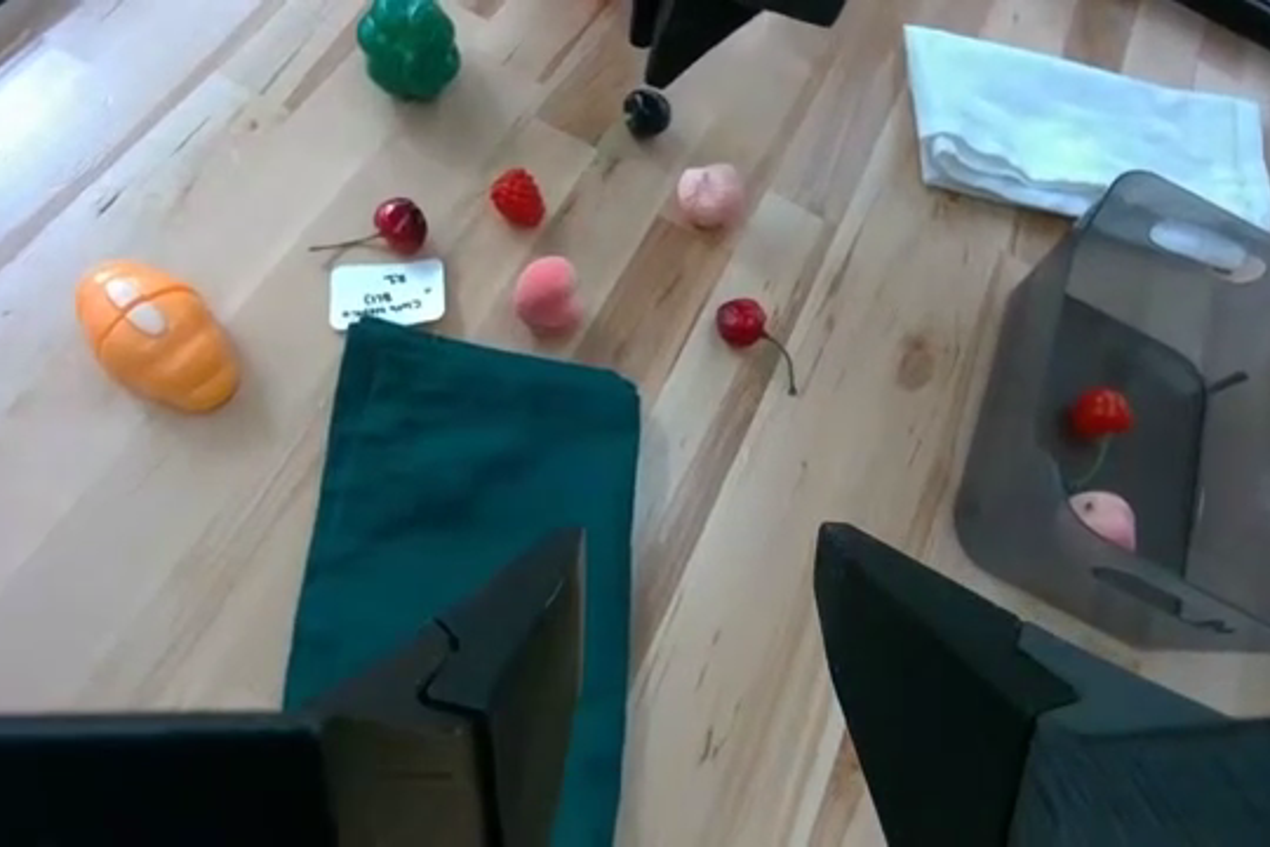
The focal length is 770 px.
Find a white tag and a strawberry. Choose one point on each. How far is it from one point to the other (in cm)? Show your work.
White tag: at (396, 292), depth: about 34.3 cm
Strawberry: at (511, 191), depth: about 35.9 cm
Offset in the image plane: about 7.1 cm
Depth offset = 35.9 - 34.3 = 1.6 cm
Distance = sqrt(offset in the image plane^2 + depth offset^2) = sqrt(7.1^2 + 1.6^2) = 7.3 cm
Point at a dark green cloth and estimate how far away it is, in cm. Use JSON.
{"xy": [485, 436], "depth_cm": 31.7}
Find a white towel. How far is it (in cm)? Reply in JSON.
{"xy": [1040, 125], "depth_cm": 46.7}
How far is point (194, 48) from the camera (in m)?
0.37
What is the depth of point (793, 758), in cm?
30.6
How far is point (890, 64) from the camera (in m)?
0.47
